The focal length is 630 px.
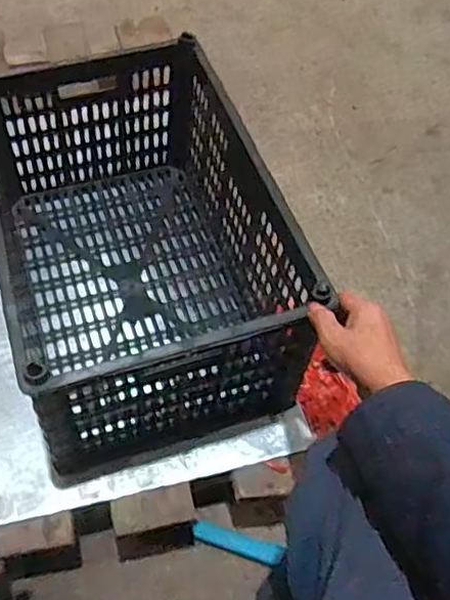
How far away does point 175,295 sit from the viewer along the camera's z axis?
0.97 meters

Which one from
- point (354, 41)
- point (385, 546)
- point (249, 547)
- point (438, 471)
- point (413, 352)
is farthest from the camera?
point (354, 41)

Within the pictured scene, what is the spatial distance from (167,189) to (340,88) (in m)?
0.67

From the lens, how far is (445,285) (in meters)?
1.24

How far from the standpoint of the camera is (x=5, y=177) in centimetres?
98.4

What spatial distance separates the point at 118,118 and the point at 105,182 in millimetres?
123

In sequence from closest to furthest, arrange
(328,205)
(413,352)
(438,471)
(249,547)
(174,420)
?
(438,471) → (174,420) → (249,547) → (413,352) → (328,205)

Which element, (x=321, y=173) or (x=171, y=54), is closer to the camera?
(x=171, y=54)

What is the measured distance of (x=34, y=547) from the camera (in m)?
0.78

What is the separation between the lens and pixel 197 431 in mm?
854

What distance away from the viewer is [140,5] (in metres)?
1.64

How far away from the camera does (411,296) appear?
1203mm

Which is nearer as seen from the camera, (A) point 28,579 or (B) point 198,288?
(A) point 28,579

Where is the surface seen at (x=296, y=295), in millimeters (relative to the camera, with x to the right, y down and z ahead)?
(81, -8, 764)

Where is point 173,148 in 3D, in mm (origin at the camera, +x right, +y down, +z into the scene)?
(-90, -257, 1047)

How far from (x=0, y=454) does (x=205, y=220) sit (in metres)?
0.48

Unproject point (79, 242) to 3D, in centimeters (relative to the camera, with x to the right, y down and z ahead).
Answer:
(-24.0, -9.6, 100.1)

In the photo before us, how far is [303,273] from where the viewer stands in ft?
2.38

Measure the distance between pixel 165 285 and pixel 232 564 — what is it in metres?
0.41

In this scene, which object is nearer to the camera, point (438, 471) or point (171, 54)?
point (438, 471)

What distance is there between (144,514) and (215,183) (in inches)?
18.94

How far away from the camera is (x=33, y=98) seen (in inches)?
35.20

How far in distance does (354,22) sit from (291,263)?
1157 millimetres
